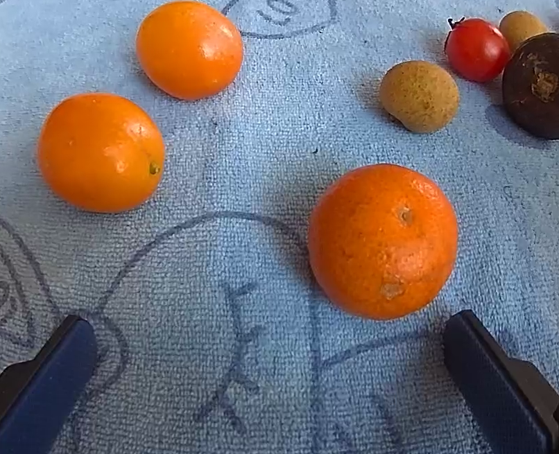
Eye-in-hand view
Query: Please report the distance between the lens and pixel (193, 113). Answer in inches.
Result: 6.0 inches
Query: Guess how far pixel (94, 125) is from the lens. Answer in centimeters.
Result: 11.0 centimeters
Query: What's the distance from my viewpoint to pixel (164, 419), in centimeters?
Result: 9.6 centimeters
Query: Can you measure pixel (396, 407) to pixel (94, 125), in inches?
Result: 4.4 inches
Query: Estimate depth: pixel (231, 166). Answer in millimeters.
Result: 137 millimeters
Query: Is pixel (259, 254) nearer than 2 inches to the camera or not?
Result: no
